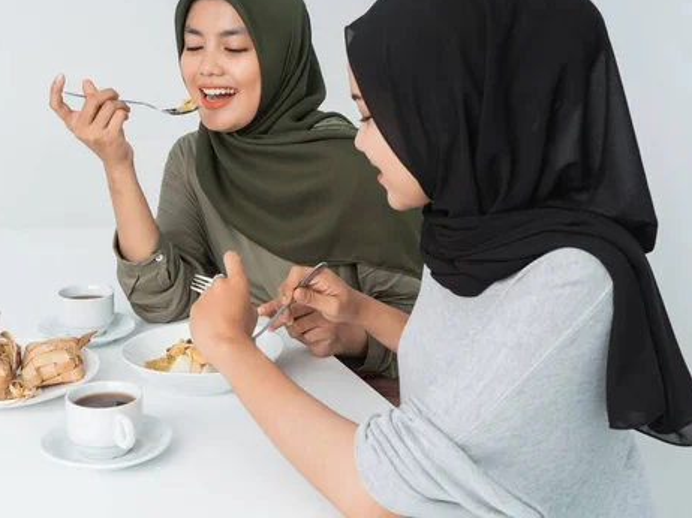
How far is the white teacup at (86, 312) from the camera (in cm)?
131.8
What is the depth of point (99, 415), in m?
0.929
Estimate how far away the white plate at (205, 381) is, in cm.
124.0
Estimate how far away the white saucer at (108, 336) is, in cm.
135.9
